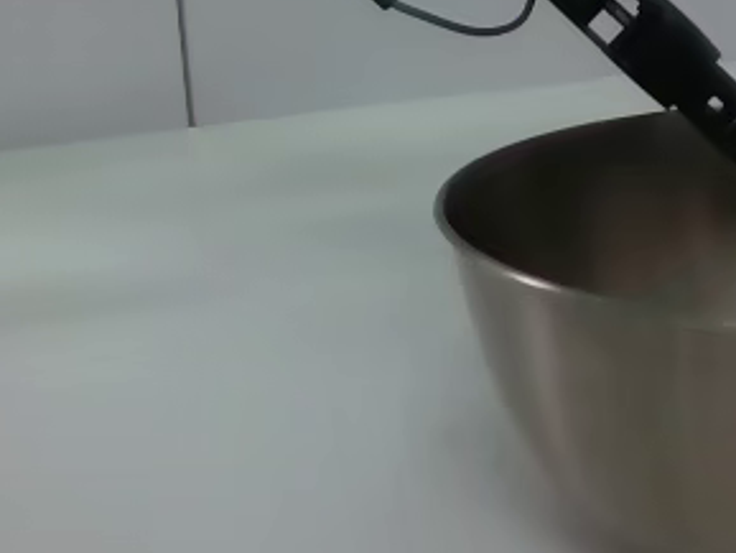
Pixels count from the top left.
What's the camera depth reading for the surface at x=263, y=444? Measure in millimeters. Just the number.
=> 563
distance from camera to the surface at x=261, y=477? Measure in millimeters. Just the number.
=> 538
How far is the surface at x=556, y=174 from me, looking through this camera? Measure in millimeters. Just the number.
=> 551
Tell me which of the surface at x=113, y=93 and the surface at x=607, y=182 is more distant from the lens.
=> surface at x=113, y=93
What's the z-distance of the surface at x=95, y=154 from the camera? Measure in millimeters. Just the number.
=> 938
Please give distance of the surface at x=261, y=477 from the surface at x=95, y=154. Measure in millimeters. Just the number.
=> 444
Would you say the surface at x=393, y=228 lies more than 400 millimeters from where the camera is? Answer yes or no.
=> Yes
